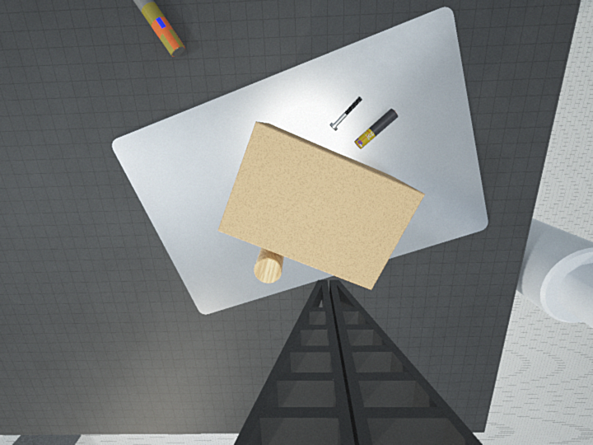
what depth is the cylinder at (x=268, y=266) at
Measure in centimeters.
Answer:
Its depth is about 26 cm.
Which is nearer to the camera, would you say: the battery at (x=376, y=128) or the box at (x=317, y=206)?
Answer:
The box is closer.
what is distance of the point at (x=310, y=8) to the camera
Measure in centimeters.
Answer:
Roughly 25 cm.
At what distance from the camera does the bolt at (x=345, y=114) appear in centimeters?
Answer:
The bolt at (x=345, y=114) sits about 27 cm away.
